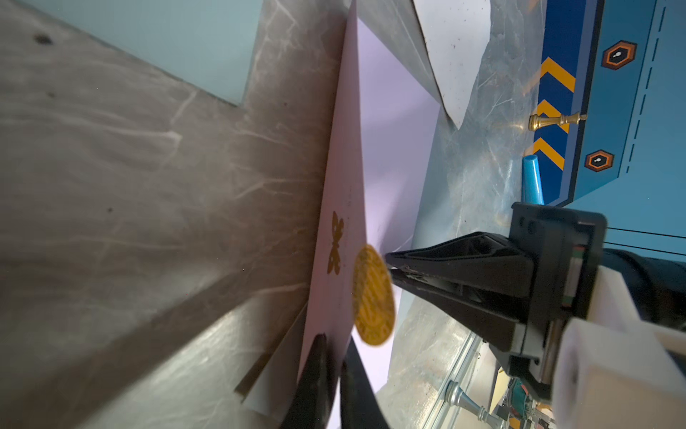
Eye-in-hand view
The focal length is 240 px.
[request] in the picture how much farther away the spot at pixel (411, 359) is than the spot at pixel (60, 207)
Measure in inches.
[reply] 6.8 in
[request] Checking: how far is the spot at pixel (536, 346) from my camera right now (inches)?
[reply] 5.3 in
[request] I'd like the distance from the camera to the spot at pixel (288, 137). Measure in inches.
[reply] 4.3 in
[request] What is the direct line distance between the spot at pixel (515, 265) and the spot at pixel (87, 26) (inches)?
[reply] 7.8 in
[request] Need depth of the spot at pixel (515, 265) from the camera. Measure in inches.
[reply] 5.4 in
